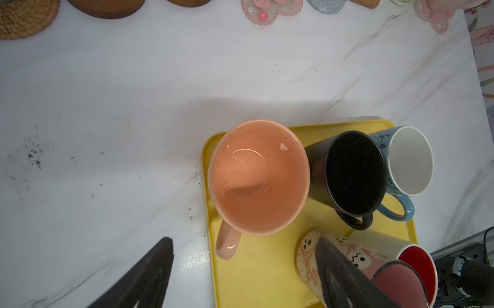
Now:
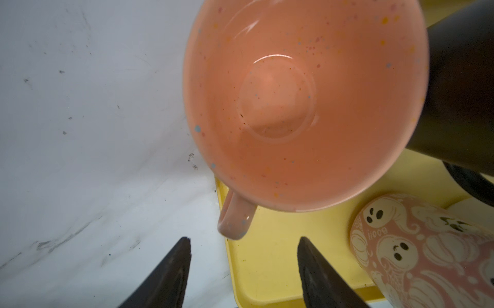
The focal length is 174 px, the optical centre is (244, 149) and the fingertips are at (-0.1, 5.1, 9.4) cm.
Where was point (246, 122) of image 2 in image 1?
[228, 186]
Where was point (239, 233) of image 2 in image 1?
[231, 253]
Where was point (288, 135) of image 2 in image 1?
[252, 195]
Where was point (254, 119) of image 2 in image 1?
[233, 184]
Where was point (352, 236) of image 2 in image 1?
[297, 261]
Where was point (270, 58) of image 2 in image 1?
[242, 150]
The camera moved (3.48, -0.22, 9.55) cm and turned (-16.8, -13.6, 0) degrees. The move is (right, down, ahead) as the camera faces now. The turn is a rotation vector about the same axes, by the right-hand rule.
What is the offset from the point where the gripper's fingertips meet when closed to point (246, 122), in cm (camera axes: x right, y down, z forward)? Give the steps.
Same point in image 1: (228, 186)
Lens distortion: small
With the camera's turn undone = (228, 186) rotated by (16.8, 13.6, 0) degrees = (270, 134)
Disparity in x = 270 - 246 = 24 px
Pixels from centre = 270 - 244 = 26 px
Depth = (focal length * move right - pixels from centre * move ahead) / disparity = (174 * 3.48 - 26 * 9.55) / 24 = (605.52 - 248.3) / 24 = 357.22 / 24 = 14.9 cm
Right of the camera = (x - centre x) * depth / focal length = (246 - 244) * 14.9 / 174 = 0.2 cm
Down from the camera = (y - centre y) * depth / focal length = (122 - 149) * 14.9 / 174 = -2.3 cm
Offset = (right, down, depth) - fingertips = (0.2, -2.3, 14.9) - (-0.1, 5.1, 9.4) = (0.3, -7.4, 5.5) cm
Would the fingertips close on that exact spot? no
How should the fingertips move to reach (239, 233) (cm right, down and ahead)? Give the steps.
Same point in image 1: (231, 253)
Lens distortion: small, but non-square pixels can throw off triangulation
Depth by eye: about 10.2 cm
Right of the camera: about -0.3 cm
Down from the camera: about 4.6 cm
Offset = (right, down, depth) - fingertips = (-0.3, 4.6, 10.2) - (-0.1, 5.1, 9.4) = (-0.2, -0.5, 0.8) cm
Would the fingertips close on that exact spot? maybe
